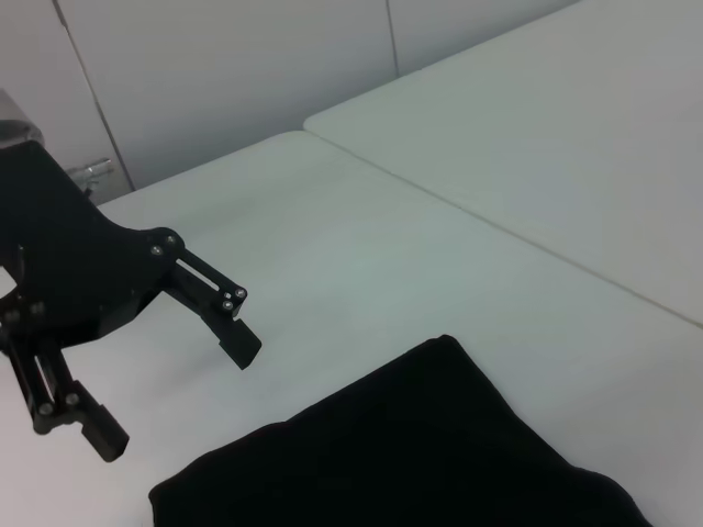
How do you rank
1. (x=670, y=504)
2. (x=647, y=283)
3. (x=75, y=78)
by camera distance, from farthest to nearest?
(x=75, y=78) > (x=647, y=283) > (x=670, y=504)

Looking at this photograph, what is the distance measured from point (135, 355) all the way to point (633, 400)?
347mm

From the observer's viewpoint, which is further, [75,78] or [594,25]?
[594,25]

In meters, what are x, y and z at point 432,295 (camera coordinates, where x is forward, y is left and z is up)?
(0.498, -0.056, -0.023)

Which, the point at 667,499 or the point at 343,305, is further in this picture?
the point at 343,305

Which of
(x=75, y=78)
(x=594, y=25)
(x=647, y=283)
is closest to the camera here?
(x=647, y=283)

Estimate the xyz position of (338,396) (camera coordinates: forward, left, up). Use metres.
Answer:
(0.423, 0.012, -0.084)

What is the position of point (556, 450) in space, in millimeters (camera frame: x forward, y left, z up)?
(366, -108, -101)

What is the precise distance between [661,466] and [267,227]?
399 mm

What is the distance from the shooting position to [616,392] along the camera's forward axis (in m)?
0.392

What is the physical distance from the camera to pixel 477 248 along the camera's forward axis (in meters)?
0.539

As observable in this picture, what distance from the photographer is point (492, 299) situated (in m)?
0.482

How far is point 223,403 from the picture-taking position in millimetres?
443

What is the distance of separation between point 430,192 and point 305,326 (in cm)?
20.7

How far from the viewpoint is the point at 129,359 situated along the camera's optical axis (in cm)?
50.0

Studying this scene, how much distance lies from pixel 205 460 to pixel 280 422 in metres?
0.050

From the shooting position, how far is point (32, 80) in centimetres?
71.7

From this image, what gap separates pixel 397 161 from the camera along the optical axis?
69.5 cm

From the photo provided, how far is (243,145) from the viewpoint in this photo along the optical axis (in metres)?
0.864

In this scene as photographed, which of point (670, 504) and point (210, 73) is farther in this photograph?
point (210, 73)

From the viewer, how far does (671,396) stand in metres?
0.382

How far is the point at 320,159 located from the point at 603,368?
420 mm

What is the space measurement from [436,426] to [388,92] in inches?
22.50
